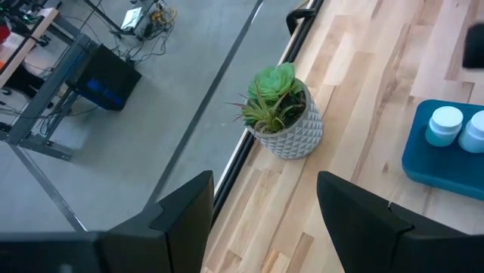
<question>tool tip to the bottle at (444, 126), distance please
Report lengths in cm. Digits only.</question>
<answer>38.4</answer>
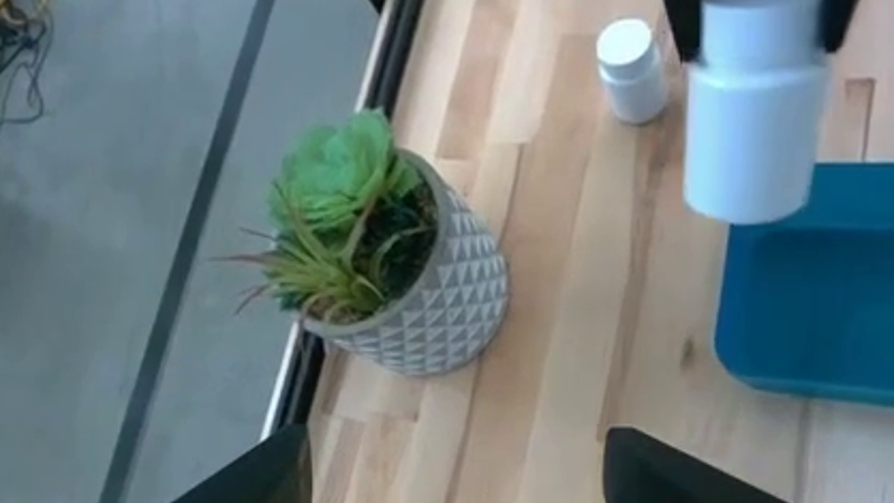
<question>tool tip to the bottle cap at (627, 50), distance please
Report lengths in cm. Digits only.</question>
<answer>42.9</answer>
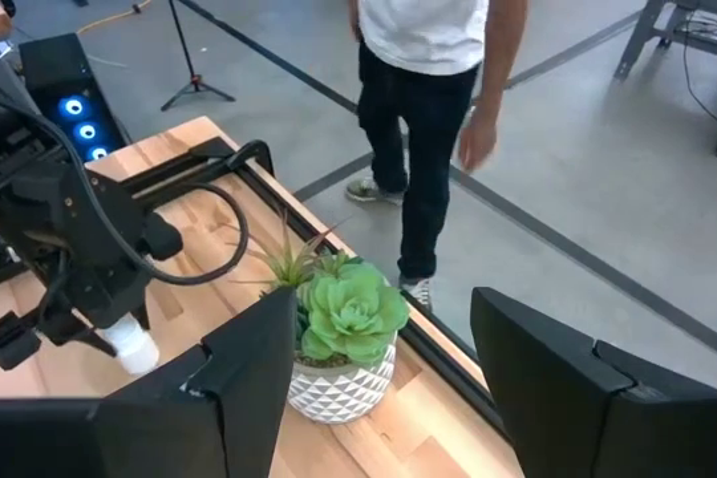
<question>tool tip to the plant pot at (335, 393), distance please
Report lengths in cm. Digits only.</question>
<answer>30.9</answer>
